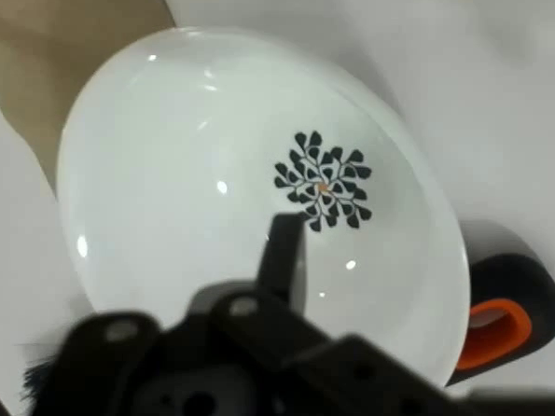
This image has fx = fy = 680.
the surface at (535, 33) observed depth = 20 cm
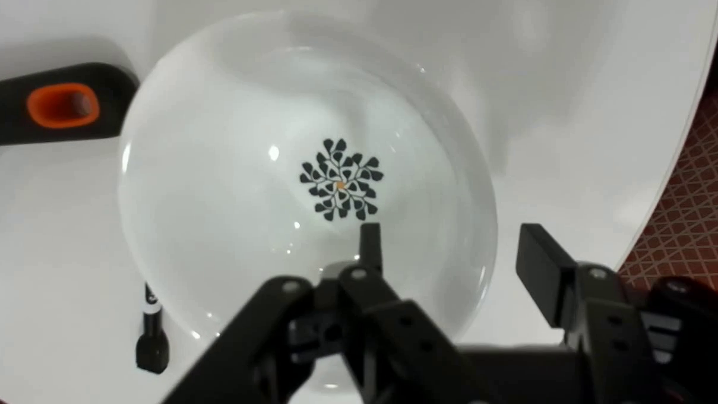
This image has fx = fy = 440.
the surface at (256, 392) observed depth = 8 cm
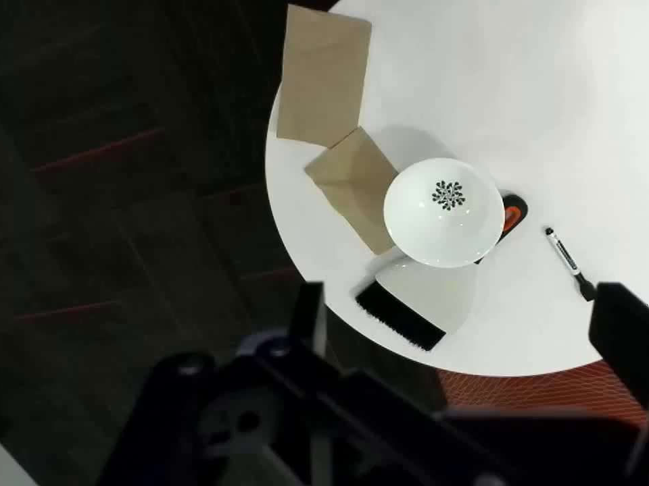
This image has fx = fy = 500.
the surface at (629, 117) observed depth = 53 cm
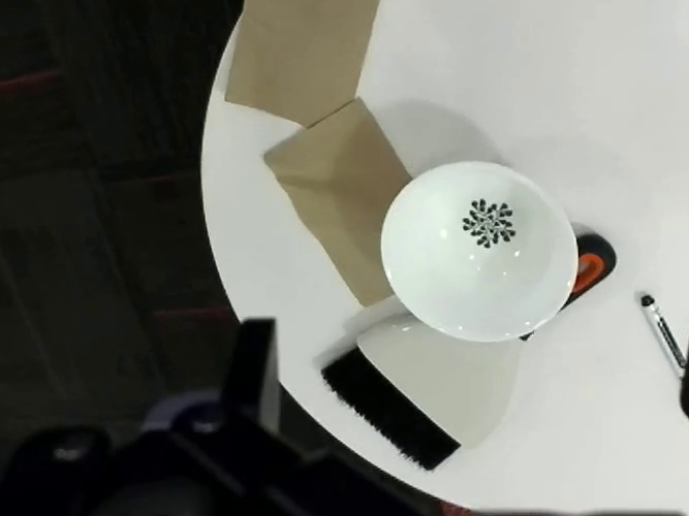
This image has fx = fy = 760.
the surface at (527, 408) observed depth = 68 cm
